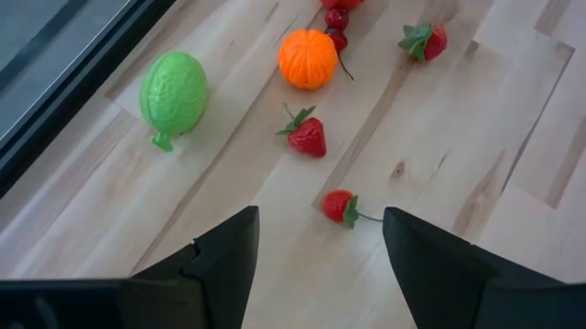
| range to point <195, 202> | 10.1 inches |
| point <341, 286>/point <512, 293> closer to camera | point <512, 293> |
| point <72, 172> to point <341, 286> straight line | 10.1 inches |
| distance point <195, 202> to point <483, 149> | 10.2 inches |
